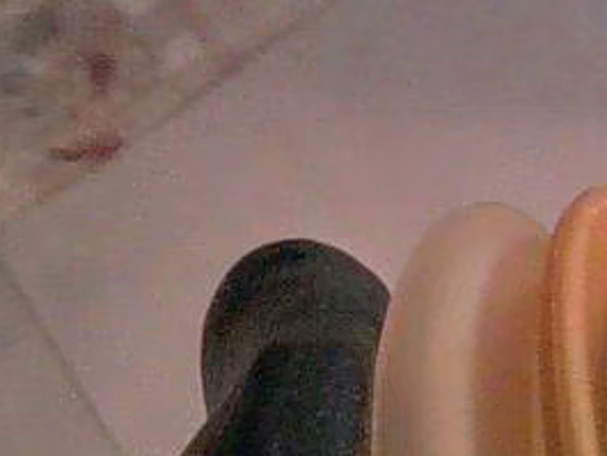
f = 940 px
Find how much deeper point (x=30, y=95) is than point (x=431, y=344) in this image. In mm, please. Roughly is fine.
~629 mm

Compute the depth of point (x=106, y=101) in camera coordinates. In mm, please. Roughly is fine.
~701 mm

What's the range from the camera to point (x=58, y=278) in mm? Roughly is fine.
~701 mm

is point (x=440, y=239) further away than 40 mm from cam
yes

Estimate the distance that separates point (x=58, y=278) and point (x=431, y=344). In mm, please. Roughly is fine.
~650 mm

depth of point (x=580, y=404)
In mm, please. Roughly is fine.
~69 mm

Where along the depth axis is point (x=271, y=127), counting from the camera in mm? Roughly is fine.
~686 mm

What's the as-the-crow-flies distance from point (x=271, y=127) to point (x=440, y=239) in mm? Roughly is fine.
~594 mm

